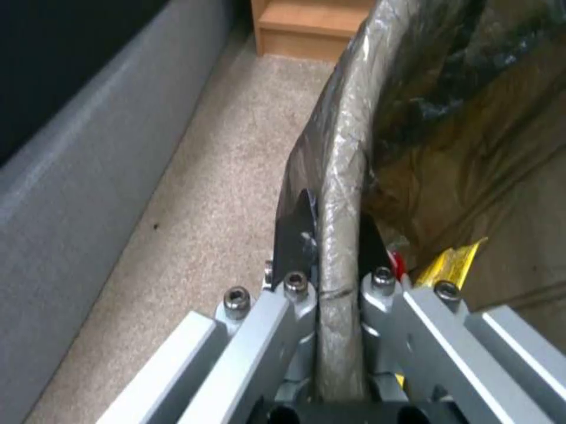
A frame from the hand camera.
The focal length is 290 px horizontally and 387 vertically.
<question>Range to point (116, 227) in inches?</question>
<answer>around 17.6 in</answer>
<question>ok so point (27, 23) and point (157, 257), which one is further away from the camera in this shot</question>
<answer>point (157, 257)</answer>
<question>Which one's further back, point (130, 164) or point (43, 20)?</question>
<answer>point (130, 164)</answer>
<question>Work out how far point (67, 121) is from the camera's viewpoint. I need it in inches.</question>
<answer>around 13.9 in</answer>
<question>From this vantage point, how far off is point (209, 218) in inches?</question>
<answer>around 19.4 in</answer>
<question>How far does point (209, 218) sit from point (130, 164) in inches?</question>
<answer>around 5.5 in</answer>
